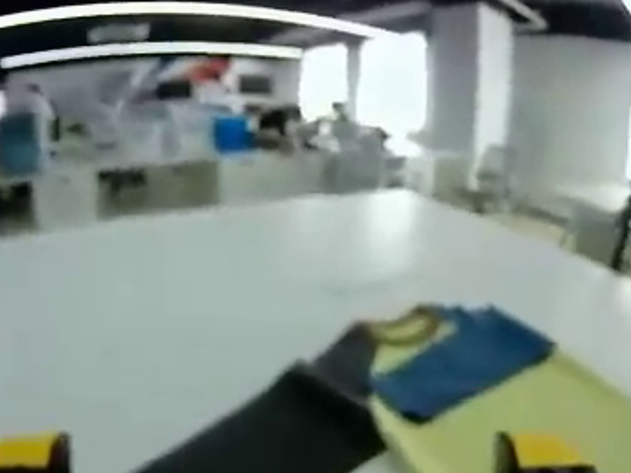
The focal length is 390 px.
Q1. I'm trying to figure out how much farther back the spot at pixel (337, 2) is than the spot at pixel (238, 284). Any idea in cm? Leave out the unit.
A1. 420.7

Q2. depth from camera for the spot at pixel (85, 288)
(in cm) Leave out the unit.
A2. 57.6

Q3. Does the camera see the spot at pixel (330, 70) at a greater distance than the spot at pixel (291, 376)?
A3. yes

